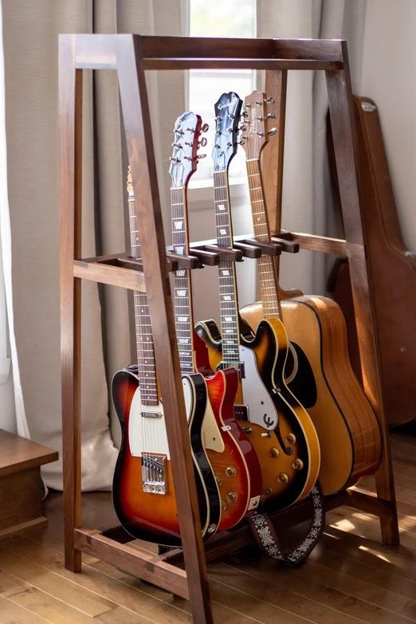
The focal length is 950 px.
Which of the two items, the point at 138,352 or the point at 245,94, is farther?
the point at 245,94

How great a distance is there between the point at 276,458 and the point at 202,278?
1.01 meters

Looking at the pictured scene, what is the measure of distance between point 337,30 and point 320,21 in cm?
7

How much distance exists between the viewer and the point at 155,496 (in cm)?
225

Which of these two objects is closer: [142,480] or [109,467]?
[142,480]

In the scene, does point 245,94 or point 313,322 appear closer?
point 313,322

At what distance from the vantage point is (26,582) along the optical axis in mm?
2366

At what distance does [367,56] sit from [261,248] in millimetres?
1524

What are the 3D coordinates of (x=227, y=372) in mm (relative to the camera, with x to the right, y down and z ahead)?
(46, 142, 2229)

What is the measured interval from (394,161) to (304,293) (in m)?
0.60

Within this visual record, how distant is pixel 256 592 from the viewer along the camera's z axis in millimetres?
2310

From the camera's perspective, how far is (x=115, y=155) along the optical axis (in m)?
2.84

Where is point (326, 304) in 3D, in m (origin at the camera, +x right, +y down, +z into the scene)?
(0.31, -0.02, 2.52)

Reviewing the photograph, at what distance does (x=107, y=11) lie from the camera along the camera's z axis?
2734mm

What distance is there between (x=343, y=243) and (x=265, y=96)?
0.43 metres

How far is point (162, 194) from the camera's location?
3.01 m

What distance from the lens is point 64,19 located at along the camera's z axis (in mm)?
2671

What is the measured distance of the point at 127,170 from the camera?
2.95 m

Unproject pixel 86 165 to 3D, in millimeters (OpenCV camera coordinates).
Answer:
(-357, -431, 2799)

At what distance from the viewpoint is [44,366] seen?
2.82 metres

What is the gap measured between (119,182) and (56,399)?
2.24 feet
